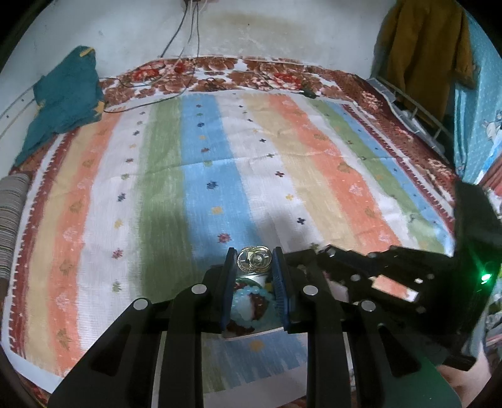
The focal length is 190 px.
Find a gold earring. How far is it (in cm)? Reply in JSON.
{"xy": [254, 260], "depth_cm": 11.7}
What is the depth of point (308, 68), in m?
0.849
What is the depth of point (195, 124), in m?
0.478
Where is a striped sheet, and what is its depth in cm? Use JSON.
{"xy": [220, 163], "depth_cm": 39.9}
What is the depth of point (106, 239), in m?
0.256
